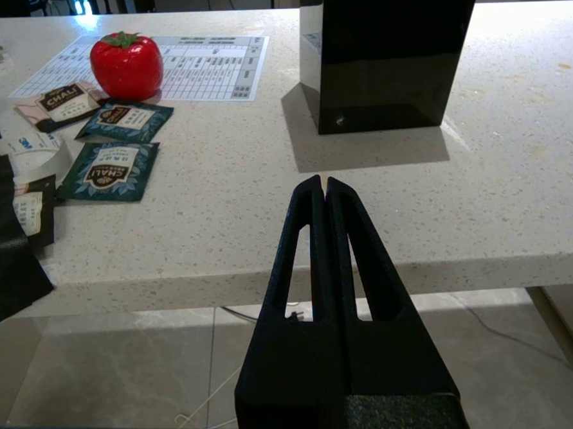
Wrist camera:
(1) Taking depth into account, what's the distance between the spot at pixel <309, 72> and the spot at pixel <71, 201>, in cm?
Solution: Approximately 26.3 centimeters.
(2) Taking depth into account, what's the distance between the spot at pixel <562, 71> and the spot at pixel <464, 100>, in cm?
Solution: Approximately 17.2 centimeters.
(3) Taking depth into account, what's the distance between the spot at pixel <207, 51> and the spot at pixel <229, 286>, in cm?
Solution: Approximately 42.4 centimeters.
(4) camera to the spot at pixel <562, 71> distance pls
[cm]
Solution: I'd say 54.4 centimeters.
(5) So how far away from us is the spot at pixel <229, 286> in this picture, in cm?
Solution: Looks like 30.9 centimeters.
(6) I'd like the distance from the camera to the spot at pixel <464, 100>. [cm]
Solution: That's 48.7 centimeters.
